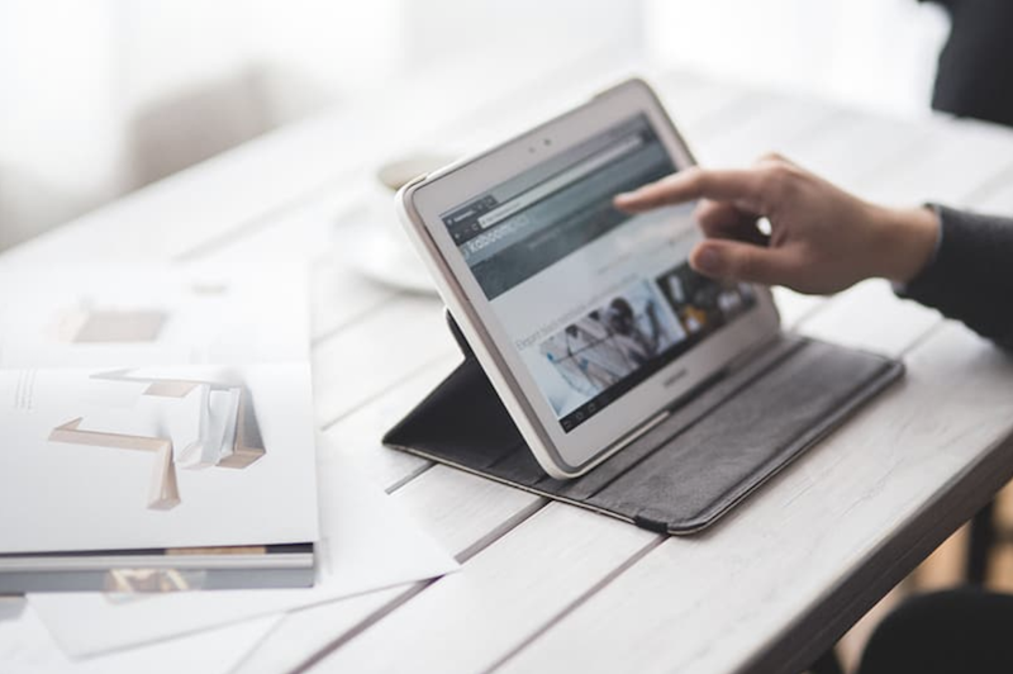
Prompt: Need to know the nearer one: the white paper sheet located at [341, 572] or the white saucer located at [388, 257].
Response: the white paper sheet

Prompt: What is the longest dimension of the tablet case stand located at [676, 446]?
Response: 0.272 meters

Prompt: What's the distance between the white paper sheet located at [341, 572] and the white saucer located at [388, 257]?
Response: 0.330 meters

